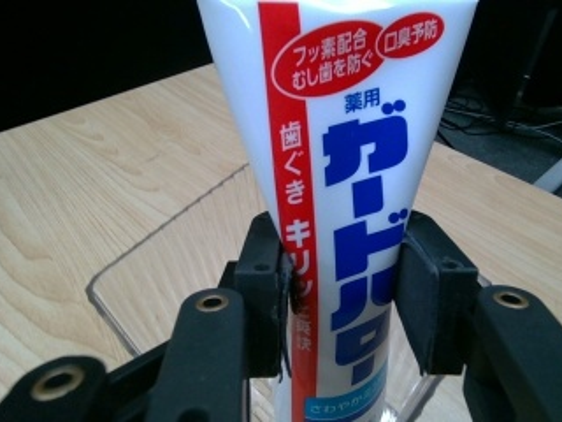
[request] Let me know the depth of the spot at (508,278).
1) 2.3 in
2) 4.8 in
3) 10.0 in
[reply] 3
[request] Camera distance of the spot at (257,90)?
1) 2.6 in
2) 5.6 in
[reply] 1
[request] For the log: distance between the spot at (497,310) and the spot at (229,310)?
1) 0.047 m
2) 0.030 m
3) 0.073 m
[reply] 1
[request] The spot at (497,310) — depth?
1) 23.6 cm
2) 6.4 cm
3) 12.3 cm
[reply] 2
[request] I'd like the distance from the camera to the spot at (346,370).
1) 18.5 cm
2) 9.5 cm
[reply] 2
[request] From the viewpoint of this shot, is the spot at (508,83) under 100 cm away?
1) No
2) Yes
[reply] 1
